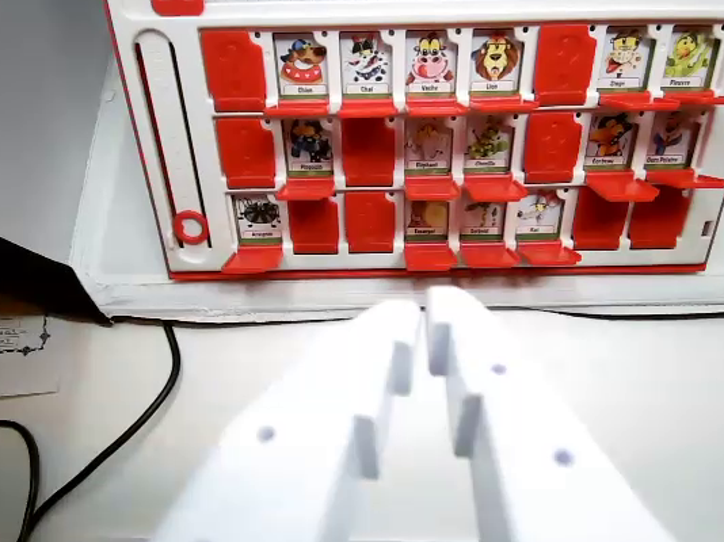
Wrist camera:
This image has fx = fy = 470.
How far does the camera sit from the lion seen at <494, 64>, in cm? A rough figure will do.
approximately 23 cm

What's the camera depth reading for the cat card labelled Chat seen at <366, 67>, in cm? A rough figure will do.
approximately 23 cm

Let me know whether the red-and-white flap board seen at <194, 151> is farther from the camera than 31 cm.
no

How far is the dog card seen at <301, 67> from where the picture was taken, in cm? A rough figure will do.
approximately 23 cm

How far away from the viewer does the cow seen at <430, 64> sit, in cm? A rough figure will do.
approximately 23 cm

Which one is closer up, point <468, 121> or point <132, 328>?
point <468, 121>

